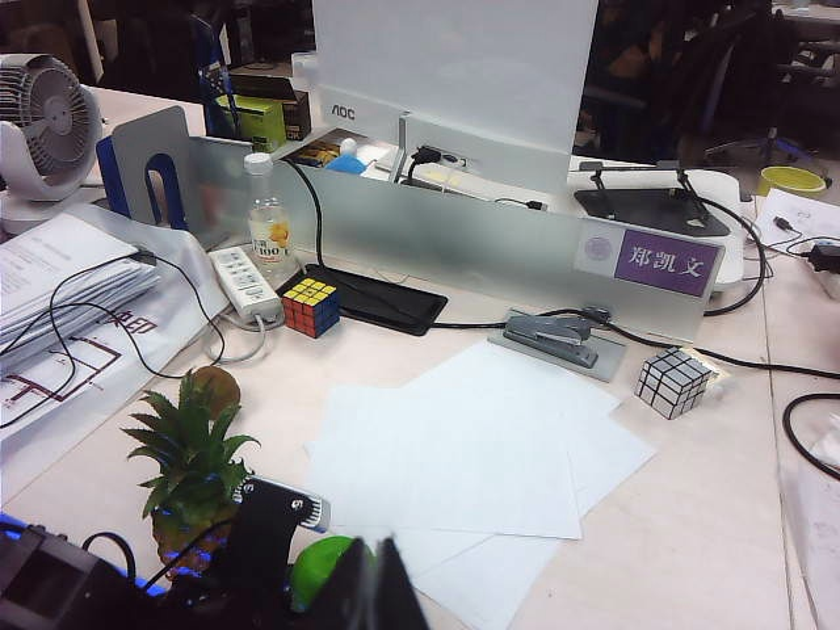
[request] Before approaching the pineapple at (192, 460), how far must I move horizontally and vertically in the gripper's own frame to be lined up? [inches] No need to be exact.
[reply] 7 inches left and 10 inches down
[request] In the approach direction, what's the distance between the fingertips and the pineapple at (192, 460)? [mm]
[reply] approx. 264 millimetres
